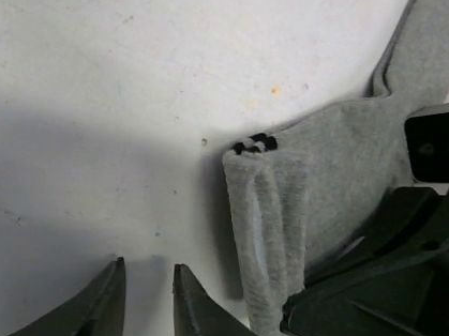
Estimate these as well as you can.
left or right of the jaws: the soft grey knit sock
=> Right
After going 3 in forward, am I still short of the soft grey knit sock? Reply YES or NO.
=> NO
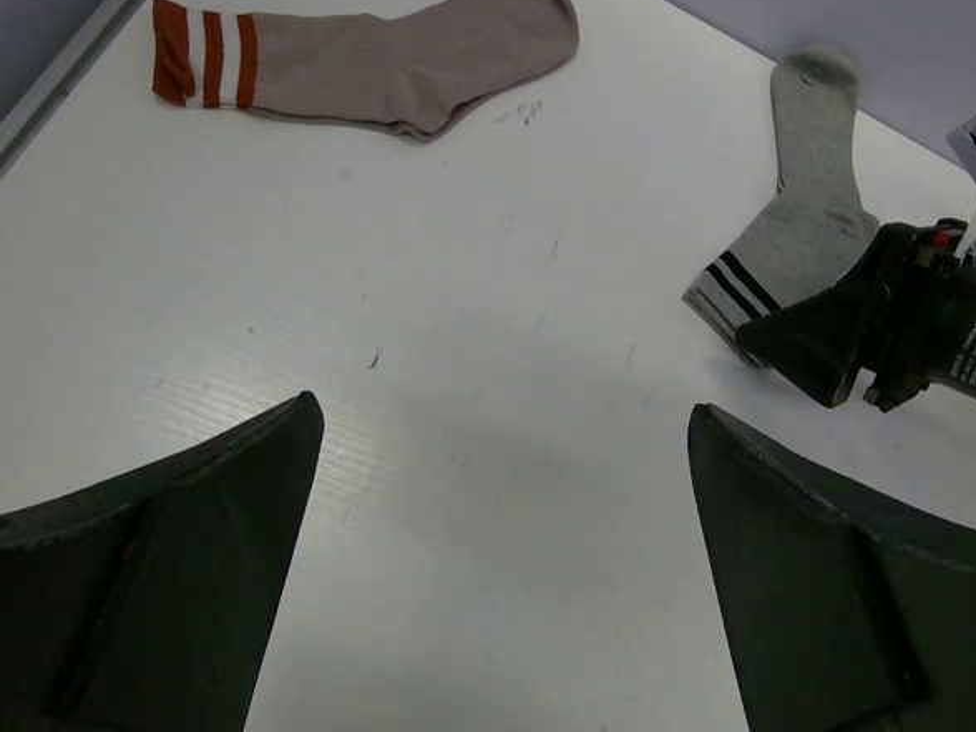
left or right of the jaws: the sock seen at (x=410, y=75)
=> Left
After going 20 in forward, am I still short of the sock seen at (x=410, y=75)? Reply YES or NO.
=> NO
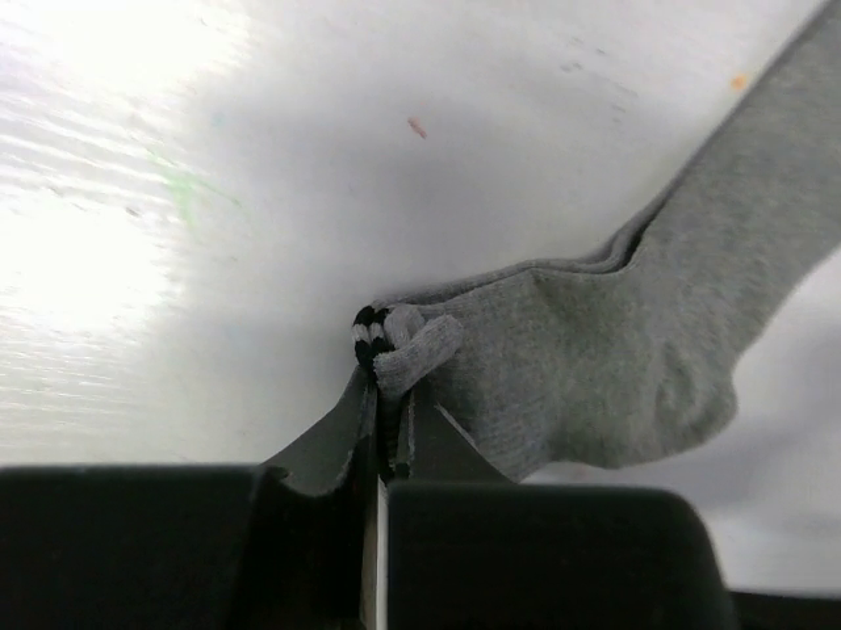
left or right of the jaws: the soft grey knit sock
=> Right
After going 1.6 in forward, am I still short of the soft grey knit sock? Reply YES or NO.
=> NO
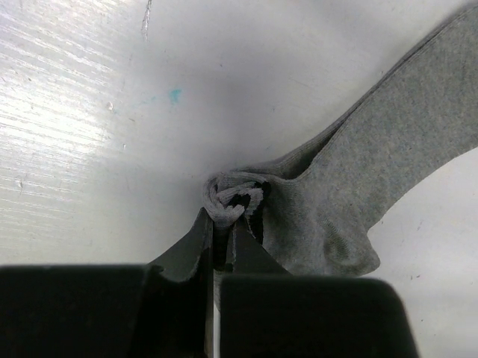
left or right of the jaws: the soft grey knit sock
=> Right
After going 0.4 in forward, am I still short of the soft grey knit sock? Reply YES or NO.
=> YES
